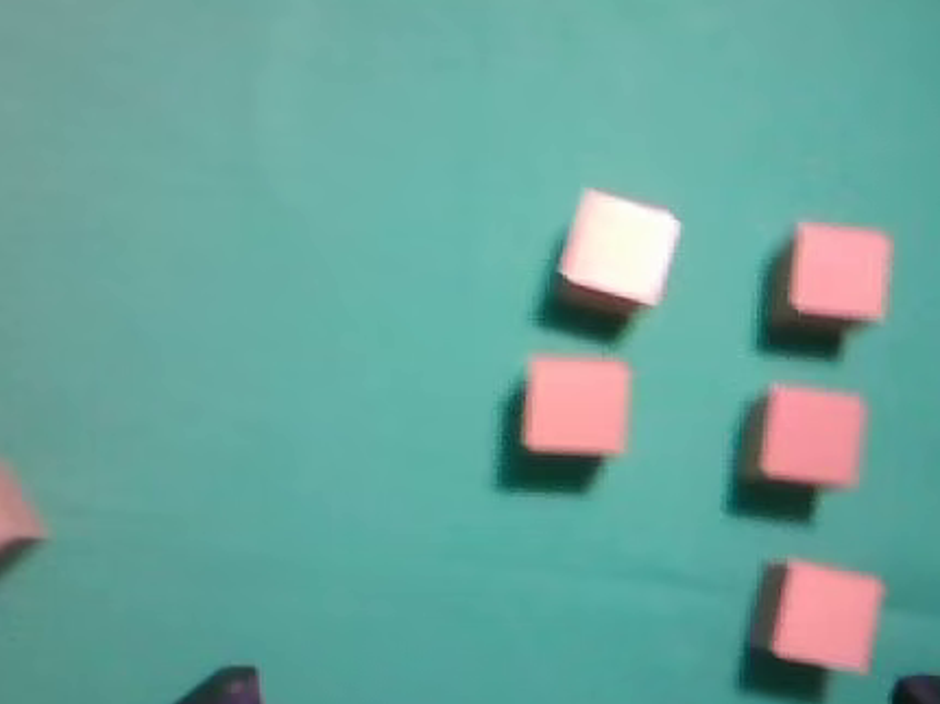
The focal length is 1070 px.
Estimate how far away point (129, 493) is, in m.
0.338
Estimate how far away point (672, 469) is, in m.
0.361
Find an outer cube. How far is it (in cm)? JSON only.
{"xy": [620, 243], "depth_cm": 34.1}
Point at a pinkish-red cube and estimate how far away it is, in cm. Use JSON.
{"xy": [814, 620], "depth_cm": 33.0}
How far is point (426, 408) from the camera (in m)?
0.354
